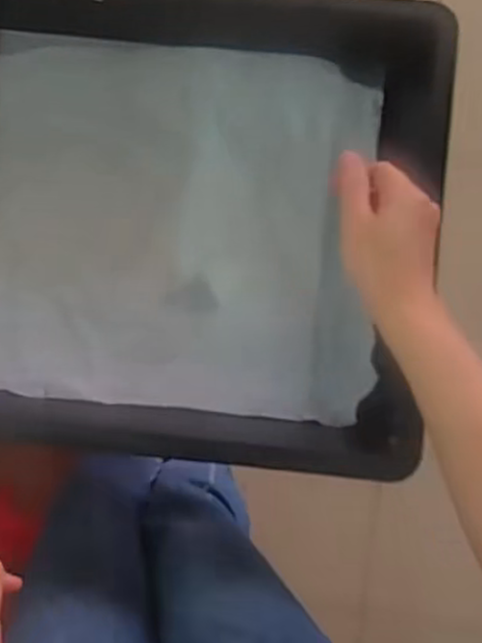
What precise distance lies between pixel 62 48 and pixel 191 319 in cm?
30.0

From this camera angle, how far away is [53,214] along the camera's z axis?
26.92 inches

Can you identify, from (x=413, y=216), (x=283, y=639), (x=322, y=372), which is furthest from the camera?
(x=322, y=372)

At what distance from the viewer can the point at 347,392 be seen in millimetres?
727

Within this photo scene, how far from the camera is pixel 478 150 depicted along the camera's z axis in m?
1.725

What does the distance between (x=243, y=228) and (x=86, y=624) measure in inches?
15.51

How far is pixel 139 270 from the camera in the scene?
0.697 meters

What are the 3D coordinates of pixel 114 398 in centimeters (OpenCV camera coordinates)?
(-12.3, 7.2, 67.6)

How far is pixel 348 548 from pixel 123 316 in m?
0.814

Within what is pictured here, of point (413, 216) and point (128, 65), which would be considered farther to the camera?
point (128, 65)

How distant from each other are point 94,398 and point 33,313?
10.6 cm

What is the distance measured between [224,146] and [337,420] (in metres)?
0.291

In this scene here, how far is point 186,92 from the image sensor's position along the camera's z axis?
0.673m

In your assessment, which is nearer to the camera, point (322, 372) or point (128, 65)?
point (128, 65)

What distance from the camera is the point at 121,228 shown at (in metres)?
0.689

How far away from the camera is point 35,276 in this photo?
2.259 feet

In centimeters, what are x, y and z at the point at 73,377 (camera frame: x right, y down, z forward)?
(-16.4, 5.4, 68.0)

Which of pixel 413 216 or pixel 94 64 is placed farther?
pixel 94 64

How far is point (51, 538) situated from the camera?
2.535 feet

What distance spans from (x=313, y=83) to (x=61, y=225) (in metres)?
0.289

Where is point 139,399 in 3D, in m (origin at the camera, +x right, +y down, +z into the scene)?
(-0.099, 0.074, 0.683)

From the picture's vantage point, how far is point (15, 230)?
2.248 feet

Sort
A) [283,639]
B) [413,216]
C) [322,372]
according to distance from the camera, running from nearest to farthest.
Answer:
[413,216]
[283,639]
[322,372]
